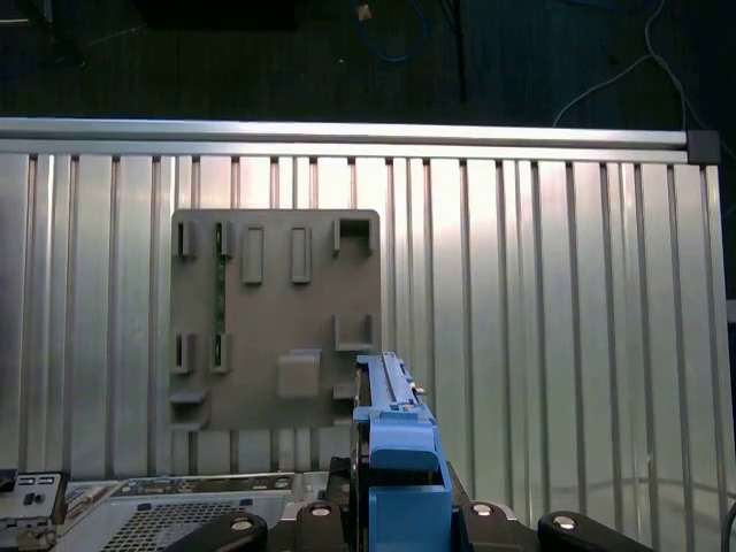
The spot at (189, 391) closer than 20 centimeters to the lens?
No.

Out of the disk at (397, 442) and the grey plastic stand at (277, 316), which is closer in?
disk

Where along the depth axis is the spot at (307, 414), counting from the camera in centimetres? Digits only.
44.5

Distance between the grey plastic stand at (277, 316) and the disk at (397, 442) please
(in centimetres) Digits only.
34.7

Figure out whether the spot at (690, 437) or the spot at (645, 71) is nearer the camera.
spot at (690, 437)

